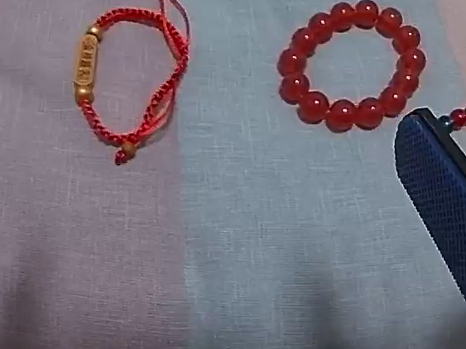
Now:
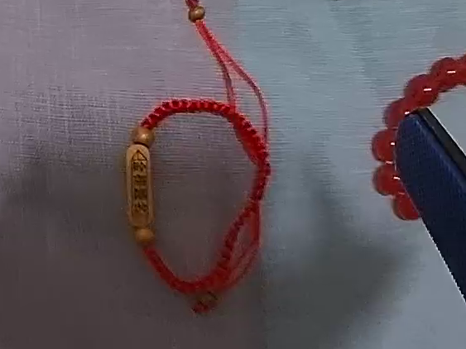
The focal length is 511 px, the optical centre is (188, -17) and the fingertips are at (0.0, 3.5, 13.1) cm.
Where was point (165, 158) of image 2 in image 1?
[109, 46]
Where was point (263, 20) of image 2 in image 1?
out of view
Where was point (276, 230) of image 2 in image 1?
[194, 110]
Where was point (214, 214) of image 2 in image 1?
[143, 90]
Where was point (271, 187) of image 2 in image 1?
[190, 77]
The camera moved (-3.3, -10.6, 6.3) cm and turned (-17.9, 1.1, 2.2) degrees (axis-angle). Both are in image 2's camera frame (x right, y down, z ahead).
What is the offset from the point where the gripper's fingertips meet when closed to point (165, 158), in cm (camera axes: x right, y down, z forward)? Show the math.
In image 1: (109, 46)
Lens distortion: small
Without the rotation = (109, 46) rotated by (17.9, -1.1, -2.2) degrees = (97, -112)
Shift in y = -112 − 158 = -270 px
Pixels from centre = -112 − (-17) = -95 px
Depth = (focal length × move down − pixels from centre × move ahead) ÷ shift = (511 × (-10.6) − (-95) × 6.3) ÷ (-270) = (-5416.6 − (-598.5)) ÷ (-270) = -4818.1 ÷ (-270) = 17.8 cm
Right of the camera ≈ -0.8 cm
Down from the camera ≈ 6.4 cm
From the fingertips = (right, down, depth) − fingertips = (-0.8, 6.4, 17.8) − (0.0, 3.5, 13.1) = (-0.8, 2.9, 4.7) cm
Would closing now pinch that exact spot? no
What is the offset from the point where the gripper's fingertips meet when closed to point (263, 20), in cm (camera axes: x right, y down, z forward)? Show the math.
In image 1: out of view, so can't triangulate
Depth ≈ 20.1 cm
Right of the camera = (x − centre x) × depth ÷ focal length = (263 − 188) × 20.1 ÷ 511 = 3.0 cm
Down from the camera = (y − centre y) × depth ÷ focal length = (20 − (-17)) × 20.1 ÷ 511 = 1.5 cm
From the fingertips = (right, down, depth) − fingertips = (3.0, 1.5, 20.1) − (0.0, 3.5, 13.1) = (3.0, -2.0, 7.0) cm
Would closing now pinch that exact spot? no
